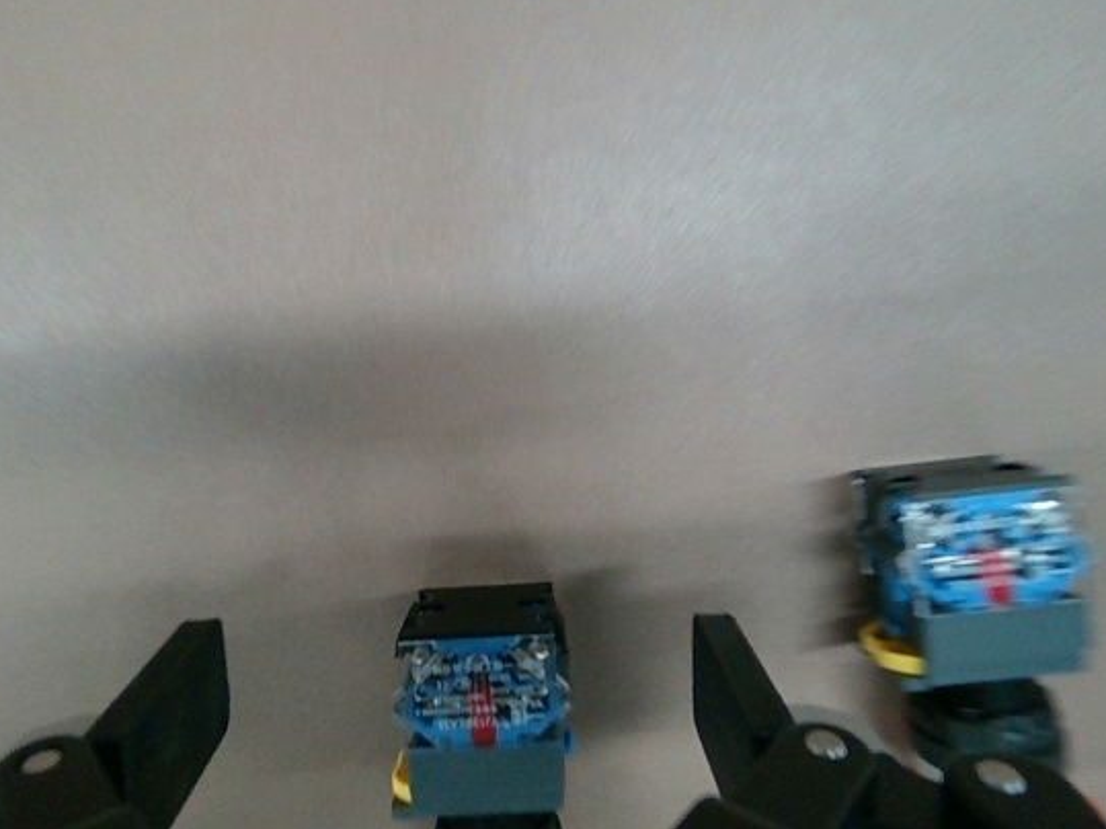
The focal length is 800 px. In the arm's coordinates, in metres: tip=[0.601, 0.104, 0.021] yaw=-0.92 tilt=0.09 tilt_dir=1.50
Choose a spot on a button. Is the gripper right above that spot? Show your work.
Button: at (483, 708)
Going straight down, the gripper lands at: (459, 630)
Gap right in the picture ≈ 0.005 m
Gap up in the picture ≈ -0.014 m
Picture right, in the arm's axes = (cos(yaw), sin(yaw)) = (cos(-0.92), sin(-0.92)) = (0.606, -0.796)
Picture up, in the arm's axes = (-sin(yaw), cos(yaw)) = (0.796, 0.606)
Move = gap right · picture right + gap up · picture up = 0.005 · (0.606, -0.796) + (-0.014) · (0.796, 0.606) = (-0.008, -0.012) m
Target = tip + move = (0.601, 0.104) + (-0.008, -0.012) = (0.593, 0.092) m
Length of the move = √((-0.008)² + (-0.012)²) = 0.014 m
Lined up (within 0.02 m)? 0.014 < 0.02, so yes
